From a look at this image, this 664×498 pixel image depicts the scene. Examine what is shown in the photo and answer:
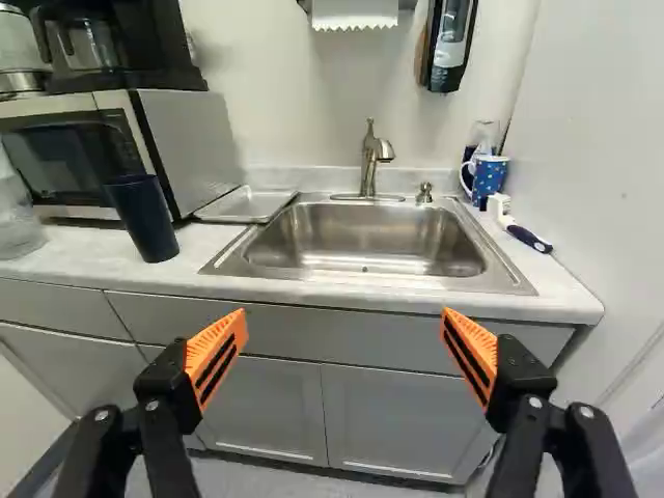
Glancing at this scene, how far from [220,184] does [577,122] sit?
2.880ft

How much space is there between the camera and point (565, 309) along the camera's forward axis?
374 mm

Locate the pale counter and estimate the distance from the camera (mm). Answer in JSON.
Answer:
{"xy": [104, 255], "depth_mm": 531}

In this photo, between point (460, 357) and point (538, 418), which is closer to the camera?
point (538, 418)

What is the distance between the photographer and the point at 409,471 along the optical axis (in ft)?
2.291

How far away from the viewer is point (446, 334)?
171 mm

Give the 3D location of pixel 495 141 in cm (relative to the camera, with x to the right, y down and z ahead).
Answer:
(46.3, -35.3, 73.0)

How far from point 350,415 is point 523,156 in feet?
2.524

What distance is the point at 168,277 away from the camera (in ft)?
1.544

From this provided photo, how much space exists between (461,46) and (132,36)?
0.765m

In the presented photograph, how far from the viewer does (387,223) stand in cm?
78.3

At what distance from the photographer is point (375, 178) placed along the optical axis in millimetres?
765

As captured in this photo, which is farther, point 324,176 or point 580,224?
point 324,176

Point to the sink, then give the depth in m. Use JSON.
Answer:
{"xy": [364, 238], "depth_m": 0.813}

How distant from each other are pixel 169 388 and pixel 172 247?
0.495 meters

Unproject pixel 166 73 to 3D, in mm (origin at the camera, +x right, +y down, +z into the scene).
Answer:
(-402, -432, 558)

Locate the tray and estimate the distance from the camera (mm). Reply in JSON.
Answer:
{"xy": [248, 203], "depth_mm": 783}

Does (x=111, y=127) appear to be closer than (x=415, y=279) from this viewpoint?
No

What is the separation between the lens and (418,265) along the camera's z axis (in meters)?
0.791

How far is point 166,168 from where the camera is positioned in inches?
22.11
